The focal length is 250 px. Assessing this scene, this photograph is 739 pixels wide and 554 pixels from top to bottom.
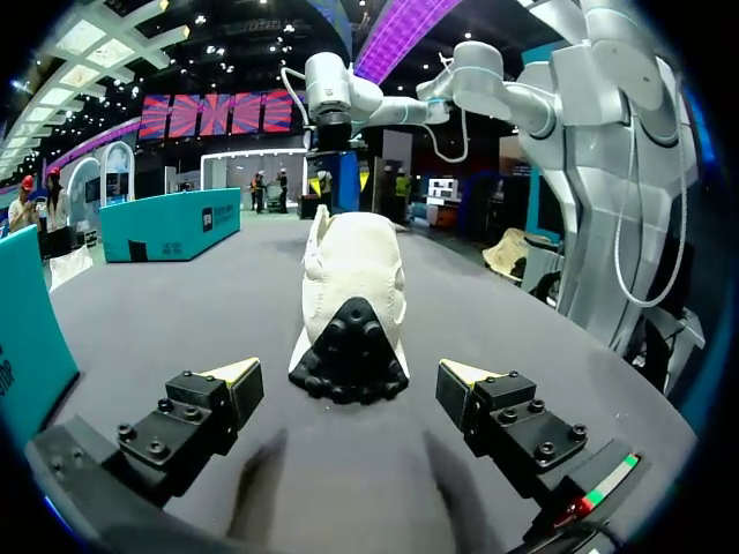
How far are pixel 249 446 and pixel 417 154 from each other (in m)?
7.04

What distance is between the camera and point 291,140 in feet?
17.03

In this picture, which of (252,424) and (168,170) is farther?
(168,170)

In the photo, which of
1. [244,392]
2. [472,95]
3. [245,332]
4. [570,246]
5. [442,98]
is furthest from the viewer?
[442,98]

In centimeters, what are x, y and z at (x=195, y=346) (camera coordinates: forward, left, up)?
(18.7, 15.7, -6.7)

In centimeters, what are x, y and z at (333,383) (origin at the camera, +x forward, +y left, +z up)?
(15.3, 1.9, -7.2)

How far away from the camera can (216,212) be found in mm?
533

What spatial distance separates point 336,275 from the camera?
142 mm

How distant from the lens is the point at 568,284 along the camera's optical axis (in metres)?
0.55

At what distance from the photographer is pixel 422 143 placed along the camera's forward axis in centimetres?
581.3

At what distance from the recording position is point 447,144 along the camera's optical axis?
18.473 feet

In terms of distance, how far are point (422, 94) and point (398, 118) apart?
0.591 feet

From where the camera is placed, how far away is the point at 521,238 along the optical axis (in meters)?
2.08

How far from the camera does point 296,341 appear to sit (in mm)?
221

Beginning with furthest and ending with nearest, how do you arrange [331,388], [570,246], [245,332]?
[570,246] > [245,332] > [331,388]

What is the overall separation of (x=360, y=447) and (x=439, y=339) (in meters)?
0.14

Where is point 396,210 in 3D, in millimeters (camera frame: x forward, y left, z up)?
(6042, -898, 1676)

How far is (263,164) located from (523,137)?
239.39 inches

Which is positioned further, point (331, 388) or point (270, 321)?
point (270, 321)

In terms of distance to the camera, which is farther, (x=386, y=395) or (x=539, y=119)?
(x=539, y=119)

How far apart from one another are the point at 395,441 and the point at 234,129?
6.11 meters

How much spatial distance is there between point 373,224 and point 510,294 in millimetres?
332

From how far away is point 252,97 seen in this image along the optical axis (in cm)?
414.9
